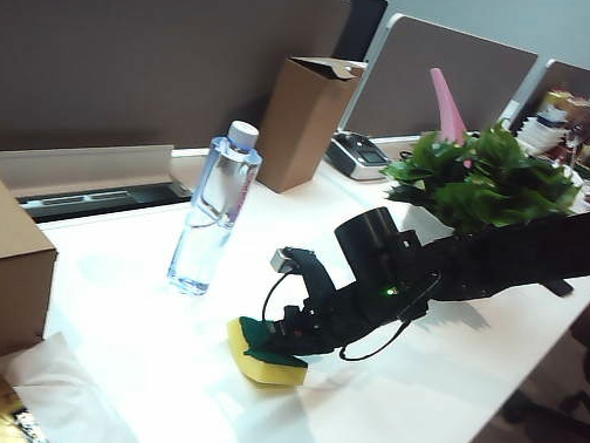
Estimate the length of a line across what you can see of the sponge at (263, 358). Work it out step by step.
Real span ≈ 10.5 cm
Edge pixels: (227, 325), (292, 385)
Apparent span = √((292 − 227)² + (385 − 325)²) = 88 px
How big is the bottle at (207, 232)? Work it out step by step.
Real span ≈ 23.6 cm
Edge pixels: (186, 293), (246, 123)
Apparent span = √((246 − 186)² + (293 − 123)²) = 180 px
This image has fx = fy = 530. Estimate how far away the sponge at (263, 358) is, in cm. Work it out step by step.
Depth = focal length × real span ÷ apparent span = 530 × 10.5 ÷ 88 = 63.2 cm
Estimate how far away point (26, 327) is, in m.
0.444
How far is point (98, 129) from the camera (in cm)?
84.8
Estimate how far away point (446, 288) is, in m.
0.498
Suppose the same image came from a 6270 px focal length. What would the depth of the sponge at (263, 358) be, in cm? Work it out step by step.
Depth = focal length × real span ÷ apparent span = 6270 × 10.5 ÷ 88 = 748.1 cm
